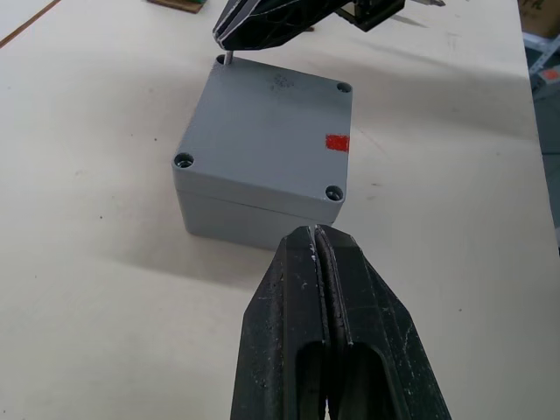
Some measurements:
3 centimeters wide hole, the grey box at pixel <261, 159> pass or not

No

Say the depth of the grey box at pixel <261, 159>. (in cm)

About 14.2 centimeters

